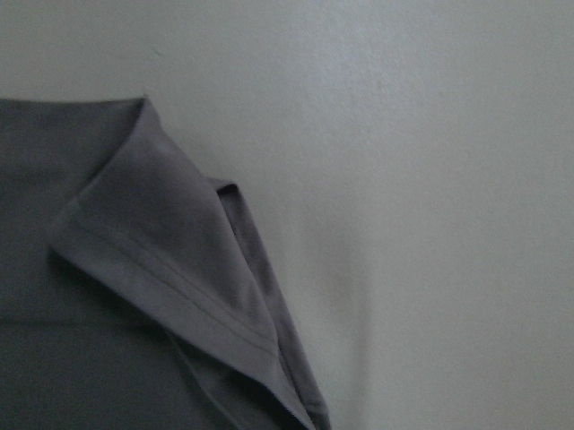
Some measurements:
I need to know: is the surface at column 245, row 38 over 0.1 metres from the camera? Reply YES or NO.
YES.
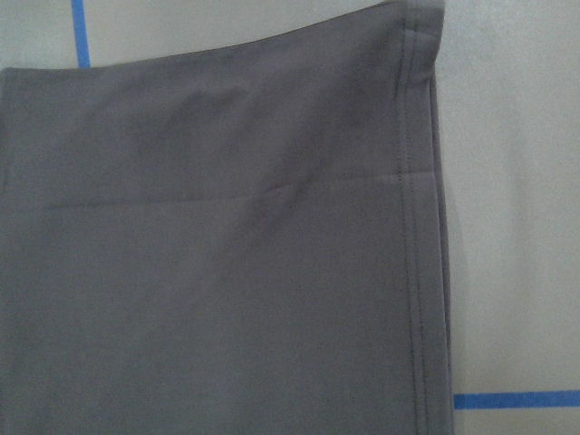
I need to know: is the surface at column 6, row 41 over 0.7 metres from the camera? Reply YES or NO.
NO.
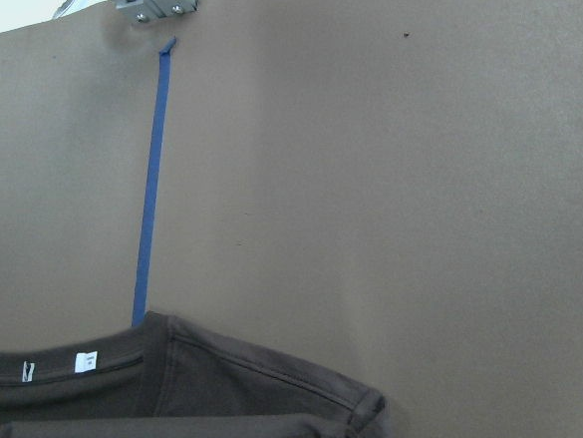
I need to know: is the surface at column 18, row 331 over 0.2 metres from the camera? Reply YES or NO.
YES.
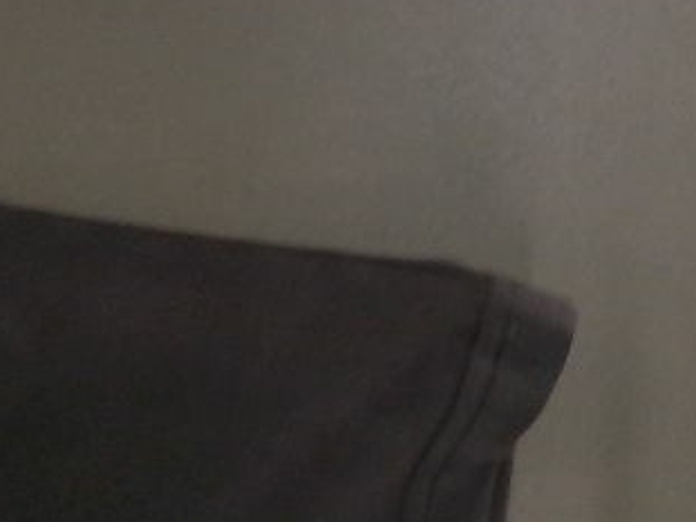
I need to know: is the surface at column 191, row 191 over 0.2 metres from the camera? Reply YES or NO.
YES.
